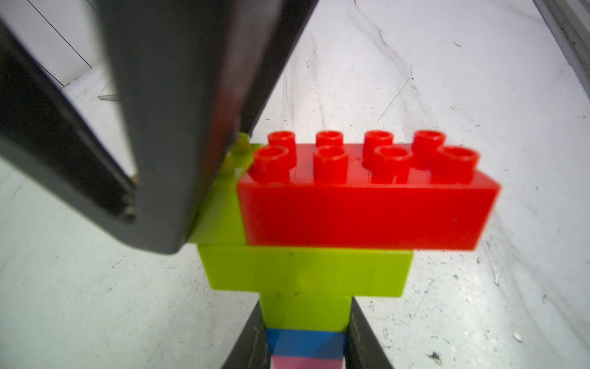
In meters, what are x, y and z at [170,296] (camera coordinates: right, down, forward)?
(-0.085, 0.065, 0.130)

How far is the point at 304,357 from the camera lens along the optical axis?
85mm

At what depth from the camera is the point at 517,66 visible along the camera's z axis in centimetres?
20.5

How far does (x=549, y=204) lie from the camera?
13.2 centimetres

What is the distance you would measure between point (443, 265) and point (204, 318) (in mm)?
142

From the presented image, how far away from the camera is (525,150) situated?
15.4cm

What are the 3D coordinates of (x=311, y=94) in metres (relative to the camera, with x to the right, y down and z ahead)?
(0.007, -0.089, 0.219)

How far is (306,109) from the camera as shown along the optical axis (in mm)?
207

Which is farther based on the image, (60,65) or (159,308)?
(60,65)

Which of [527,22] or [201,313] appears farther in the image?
[527,22]

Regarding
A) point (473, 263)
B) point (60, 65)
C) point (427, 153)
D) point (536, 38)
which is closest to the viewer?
point (427, 153)

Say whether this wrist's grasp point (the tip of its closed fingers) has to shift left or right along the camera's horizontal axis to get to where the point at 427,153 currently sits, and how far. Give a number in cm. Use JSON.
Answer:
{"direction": "right", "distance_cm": 3.5}

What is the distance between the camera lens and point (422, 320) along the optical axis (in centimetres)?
10.9

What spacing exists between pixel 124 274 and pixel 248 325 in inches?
4.70

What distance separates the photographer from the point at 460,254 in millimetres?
124

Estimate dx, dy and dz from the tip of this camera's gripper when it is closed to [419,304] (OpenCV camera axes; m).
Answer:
(0.062, 0.010, 0.017)

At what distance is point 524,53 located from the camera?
0.704ft

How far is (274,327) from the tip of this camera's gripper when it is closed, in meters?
0.022

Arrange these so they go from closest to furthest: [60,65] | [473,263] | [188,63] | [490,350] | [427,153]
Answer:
1. [188,63]
2. [427,153]
3. [490,350]
4. [473,263]
5. [60,65]

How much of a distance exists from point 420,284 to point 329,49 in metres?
0.260

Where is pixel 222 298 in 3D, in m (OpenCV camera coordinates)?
(-0.050, 0.064, 0.125)

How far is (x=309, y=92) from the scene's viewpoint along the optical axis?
0.728 ft

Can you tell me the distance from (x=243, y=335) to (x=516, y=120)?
0.788 ft

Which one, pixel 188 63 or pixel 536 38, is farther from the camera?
pixel 536 38

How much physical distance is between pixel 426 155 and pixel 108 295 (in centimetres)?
19.6

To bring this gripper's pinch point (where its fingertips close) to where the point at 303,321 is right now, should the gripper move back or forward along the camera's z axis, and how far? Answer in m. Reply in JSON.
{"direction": "back", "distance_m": 0.021}

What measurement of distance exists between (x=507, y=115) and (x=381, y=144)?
0.191 meters
